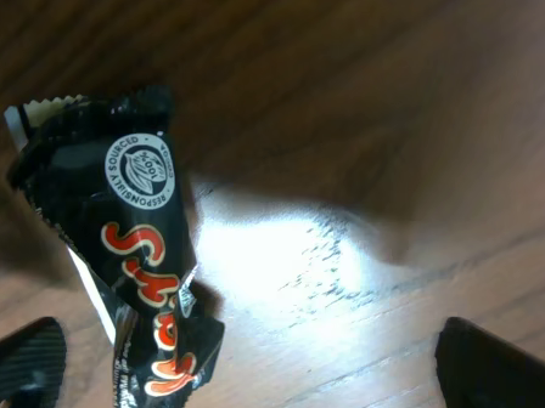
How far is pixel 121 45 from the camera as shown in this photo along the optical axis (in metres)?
0.08

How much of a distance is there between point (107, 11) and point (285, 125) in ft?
0.15

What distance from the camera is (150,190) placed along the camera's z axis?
7.8 centimetres

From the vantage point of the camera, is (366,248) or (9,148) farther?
(366,248)

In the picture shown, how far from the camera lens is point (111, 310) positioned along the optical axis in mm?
104

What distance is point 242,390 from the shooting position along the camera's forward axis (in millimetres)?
130

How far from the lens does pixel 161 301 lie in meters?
0.08

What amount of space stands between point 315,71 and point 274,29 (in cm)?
1.3

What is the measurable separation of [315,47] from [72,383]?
0.12 metres

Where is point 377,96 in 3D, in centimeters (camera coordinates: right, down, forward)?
(2.4, -2.5, 9.2)

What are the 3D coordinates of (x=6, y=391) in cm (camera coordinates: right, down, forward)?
(-5.0, 3.5, 7.1)

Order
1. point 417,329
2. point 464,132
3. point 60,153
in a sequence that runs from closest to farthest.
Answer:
point 60,153 → point 464,132 → point 417,329

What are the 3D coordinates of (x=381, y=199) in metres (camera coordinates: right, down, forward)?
(0.028, -0.001, 0.104)

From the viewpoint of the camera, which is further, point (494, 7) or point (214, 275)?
point (214, 275)

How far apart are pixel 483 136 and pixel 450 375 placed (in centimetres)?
5.7

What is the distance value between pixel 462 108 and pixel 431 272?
0.05 meters

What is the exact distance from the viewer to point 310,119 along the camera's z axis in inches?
3.65

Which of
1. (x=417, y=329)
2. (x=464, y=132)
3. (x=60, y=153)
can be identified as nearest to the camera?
(x=60, y=153)

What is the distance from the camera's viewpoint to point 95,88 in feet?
0.28

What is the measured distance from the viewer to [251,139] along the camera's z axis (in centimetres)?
9.3

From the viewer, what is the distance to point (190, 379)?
0.10 metres
